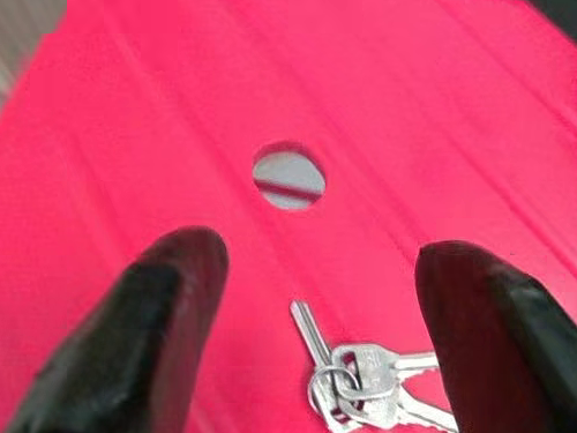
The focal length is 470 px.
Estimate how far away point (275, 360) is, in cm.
15.6
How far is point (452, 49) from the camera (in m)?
0.22
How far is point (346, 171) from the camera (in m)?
0.19
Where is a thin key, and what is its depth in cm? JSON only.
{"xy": [382, 368], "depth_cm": 15.3}
